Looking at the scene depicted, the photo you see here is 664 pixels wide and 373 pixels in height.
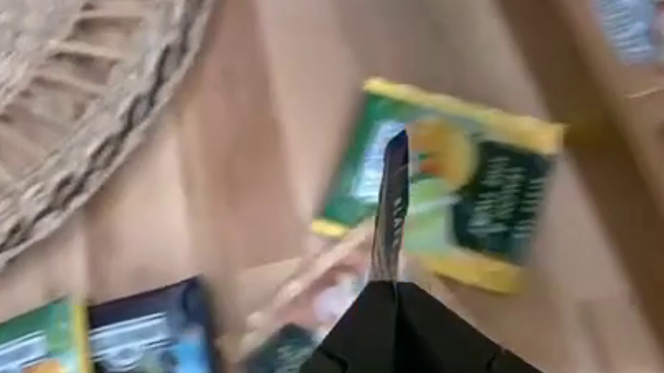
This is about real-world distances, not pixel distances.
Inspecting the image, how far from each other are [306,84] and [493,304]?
0.368ft

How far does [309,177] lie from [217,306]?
5.9 centimetres

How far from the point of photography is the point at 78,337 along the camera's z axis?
7.63 inches

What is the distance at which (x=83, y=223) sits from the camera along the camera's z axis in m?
0.214

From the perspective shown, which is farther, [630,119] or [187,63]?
[187,63]

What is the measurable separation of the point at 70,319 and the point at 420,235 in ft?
0.430

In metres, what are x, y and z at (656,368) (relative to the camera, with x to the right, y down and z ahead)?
(0.107, 0.060, 0.171)

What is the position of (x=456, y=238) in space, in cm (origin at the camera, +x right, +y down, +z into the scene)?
(4.4, 1.8, 18.9)

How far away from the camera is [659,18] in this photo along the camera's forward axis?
18.1cm

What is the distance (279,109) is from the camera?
0.220 meters

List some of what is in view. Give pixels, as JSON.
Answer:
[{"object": "thin strip", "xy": [387, 210]}]

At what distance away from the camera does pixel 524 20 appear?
21.8 centimetres

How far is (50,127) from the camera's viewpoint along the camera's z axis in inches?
8.80

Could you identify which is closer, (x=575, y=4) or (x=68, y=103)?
(x=575, y=4)

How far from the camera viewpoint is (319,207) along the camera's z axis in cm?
20.4

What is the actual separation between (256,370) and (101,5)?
170mm

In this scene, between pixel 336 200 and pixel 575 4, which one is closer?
pixel 575 4

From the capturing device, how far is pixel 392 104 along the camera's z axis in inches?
8.22
